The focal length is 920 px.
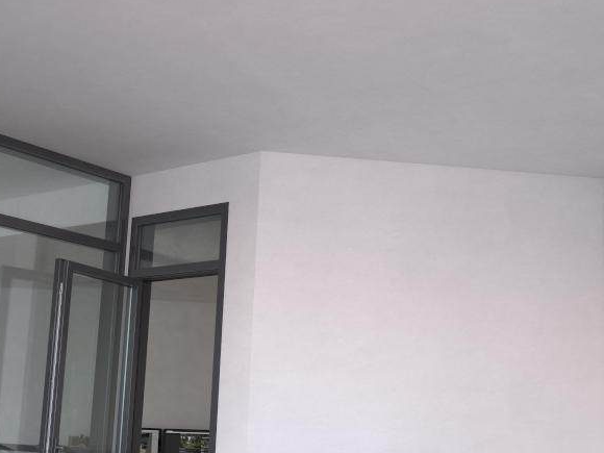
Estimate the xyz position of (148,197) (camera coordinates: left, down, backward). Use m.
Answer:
(1.06, -0.20, -6.44)

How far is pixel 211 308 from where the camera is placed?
10464 mm

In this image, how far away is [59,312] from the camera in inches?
221

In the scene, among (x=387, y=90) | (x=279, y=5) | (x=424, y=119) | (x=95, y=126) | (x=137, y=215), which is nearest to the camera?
(x=279, y=5)

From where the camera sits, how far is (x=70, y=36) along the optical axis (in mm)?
4327

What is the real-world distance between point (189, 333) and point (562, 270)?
212 inches

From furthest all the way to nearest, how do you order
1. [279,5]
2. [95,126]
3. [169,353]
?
[169,353] > [95,126] > [279,5]

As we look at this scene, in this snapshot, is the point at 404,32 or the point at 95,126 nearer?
the point at 404,32

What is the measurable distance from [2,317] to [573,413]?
360 cm

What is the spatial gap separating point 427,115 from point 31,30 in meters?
2.11

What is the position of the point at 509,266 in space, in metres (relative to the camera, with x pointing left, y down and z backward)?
(-1.34, 0.26, -5.92)

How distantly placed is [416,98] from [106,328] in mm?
2557

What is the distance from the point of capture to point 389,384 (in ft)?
18.5

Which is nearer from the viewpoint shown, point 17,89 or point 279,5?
point 279,5

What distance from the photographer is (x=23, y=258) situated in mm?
5826

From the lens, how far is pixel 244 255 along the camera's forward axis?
19.0 ft

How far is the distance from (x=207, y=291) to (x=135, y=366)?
347cm

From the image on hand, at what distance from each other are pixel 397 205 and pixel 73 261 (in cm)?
205

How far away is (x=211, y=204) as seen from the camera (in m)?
6.05

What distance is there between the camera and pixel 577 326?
589cm

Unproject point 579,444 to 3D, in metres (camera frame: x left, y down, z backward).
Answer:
(-1.76, 1.38, -5.73)

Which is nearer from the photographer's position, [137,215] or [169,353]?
[137,215]

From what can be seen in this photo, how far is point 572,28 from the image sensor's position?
400 centimetres
